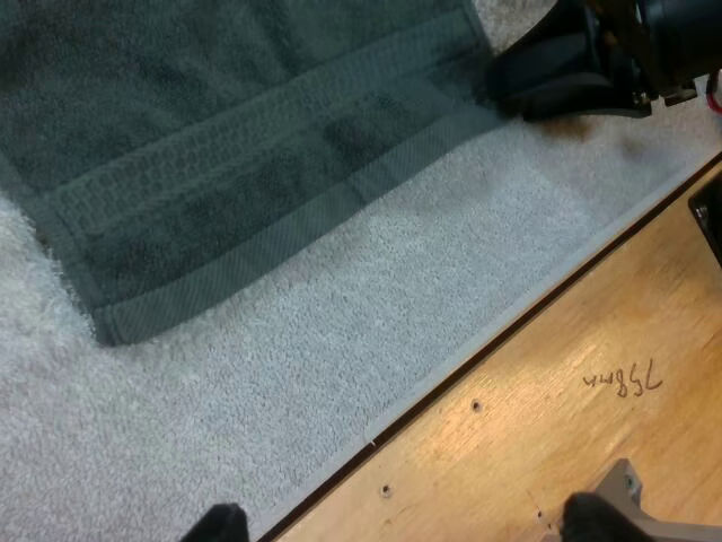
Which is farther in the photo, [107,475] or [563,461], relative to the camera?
[563,461]

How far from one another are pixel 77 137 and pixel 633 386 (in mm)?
332

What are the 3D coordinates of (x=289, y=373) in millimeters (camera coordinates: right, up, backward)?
(-40, -41, -310)

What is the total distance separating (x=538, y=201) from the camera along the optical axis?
0.399 meters

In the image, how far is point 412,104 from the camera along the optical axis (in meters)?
0.366

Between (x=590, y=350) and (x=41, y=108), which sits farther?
(x=590, y=350)

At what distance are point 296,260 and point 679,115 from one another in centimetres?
32.7

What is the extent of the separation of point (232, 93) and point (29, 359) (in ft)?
0.462

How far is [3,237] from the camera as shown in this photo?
0.841ft

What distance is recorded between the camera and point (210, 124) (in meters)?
0.306

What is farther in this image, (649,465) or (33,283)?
(649,465)

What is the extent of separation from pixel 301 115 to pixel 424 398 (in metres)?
0.151

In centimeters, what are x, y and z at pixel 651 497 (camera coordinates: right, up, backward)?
(16.5, -13.0, -41.8)

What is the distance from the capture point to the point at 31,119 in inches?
10.72

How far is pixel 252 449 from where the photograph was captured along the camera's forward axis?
0.968 feet

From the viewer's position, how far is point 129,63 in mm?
293

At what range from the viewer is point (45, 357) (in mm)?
262

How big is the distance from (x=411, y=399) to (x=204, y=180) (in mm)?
143

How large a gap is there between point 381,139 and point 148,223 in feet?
0.419

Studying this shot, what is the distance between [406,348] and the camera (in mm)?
341

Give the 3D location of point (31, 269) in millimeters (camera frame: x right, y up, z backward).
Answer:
(-130, 5, -260)
